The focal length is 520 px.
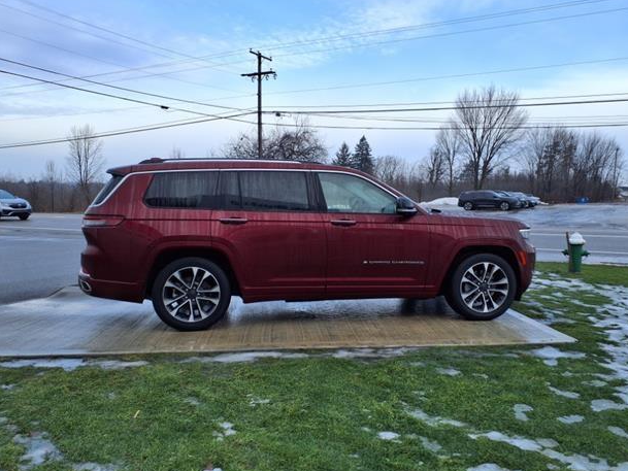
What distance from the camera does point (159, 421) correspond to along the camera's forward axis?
3.38m

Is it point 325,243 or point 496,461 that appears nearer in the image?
point 496,461

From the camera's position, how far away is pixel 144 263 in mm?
5443

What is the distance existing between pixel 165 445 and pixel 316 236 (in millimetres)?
2961

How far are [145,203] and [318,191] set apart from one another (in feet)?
6.03

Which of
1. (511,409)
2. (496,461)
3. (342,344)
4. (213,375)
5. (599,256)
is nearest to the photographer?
(496,461)

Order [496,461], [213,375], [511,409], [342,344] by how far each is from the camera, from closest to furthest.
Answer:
[496,461] → [511,409] → [213,375] → [342,344]

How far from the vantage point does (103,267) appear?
18.1 feet

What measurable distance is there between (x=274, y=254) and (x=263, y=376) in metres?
1.69

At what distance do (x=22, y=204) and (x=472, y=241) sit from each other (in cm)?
2897

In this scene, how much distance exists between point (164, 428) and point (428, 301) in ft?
14.8

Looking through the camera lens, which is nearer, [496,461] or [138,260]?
[496,461]

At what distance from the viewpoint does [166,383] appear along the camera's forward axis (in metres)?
4.01

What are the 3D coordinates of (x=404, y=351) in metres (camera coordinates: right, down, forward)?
(0.83, 1.07, 4.80)

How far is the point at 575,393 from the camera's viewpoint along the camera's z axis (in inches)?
151

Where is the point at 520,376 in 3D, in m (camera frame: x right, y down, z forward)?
(1.64, 1.12, 4.16)

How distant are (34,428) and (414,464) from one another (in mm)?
2375

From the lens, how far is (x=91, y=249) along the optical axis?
559cm

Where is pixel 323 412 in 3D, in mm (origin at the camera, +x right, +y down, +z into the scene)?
(62, 1182, 3481)

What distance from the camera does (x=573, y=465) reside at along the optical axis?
112 inches

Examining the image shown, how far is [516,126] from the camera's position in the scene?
74.5 m

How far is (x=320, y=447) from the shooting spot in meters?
3.01

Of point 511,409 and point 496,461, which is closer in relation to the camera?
point 496,461
